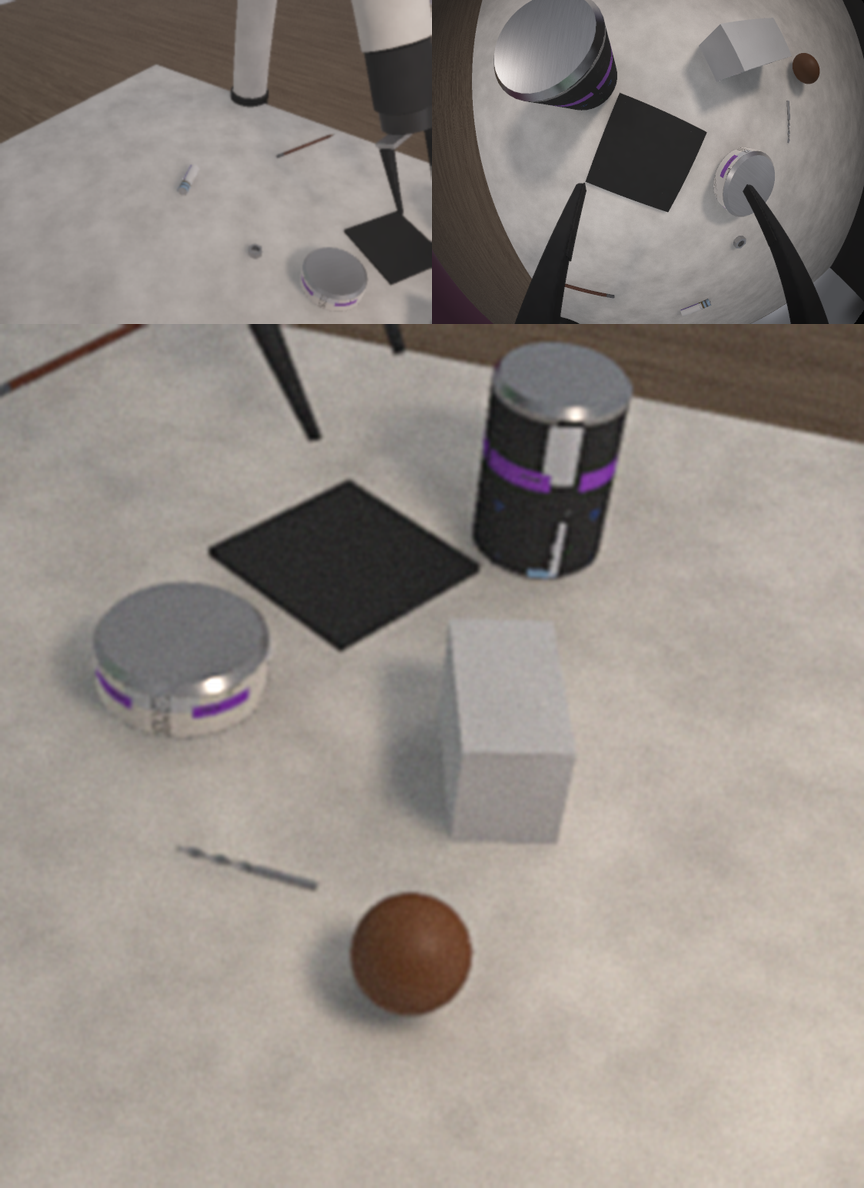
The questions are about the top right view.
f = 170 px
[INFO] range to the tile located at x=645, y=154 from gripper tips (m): 0.105
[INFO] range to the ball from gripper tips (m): 0.272
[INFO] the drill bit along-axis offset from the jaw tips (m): 0.121
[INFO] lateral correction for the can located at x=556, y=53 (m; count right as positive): -0.061
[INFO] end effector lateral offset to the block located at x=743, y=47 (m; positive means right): +0.082
